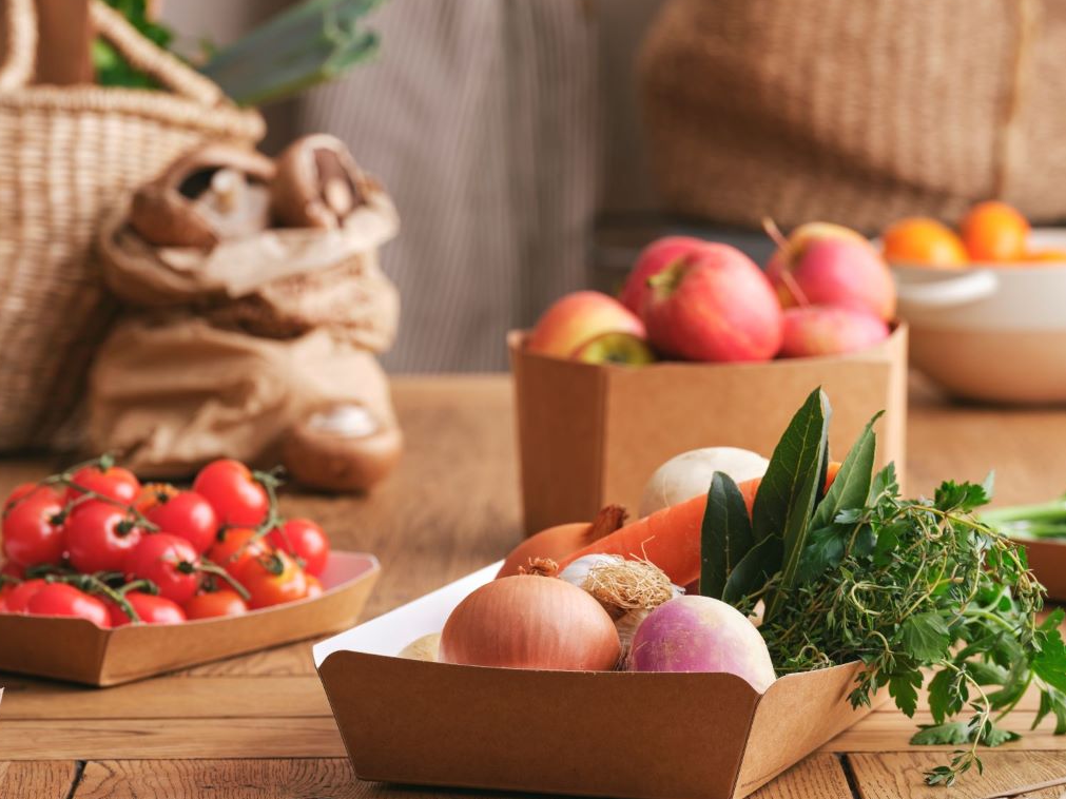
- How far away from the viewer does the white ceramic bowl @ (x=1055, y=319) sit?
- About 180.7 centimeters.
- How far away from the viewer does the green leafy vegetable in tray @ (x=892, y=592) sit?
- About 116.8 centimeters.
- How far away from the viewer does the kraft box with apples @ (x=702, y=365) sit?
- About 145.0 centimeters.
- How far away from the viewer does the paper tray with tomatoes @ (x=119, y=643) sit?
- About 127.5 centimeters.
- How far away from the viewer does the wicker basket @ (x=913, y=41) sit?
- About 239.4 centimeters.
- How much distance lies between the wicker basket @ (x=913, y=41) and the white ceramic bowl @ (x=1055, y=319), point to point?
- I'd say 63.5 centimeters.
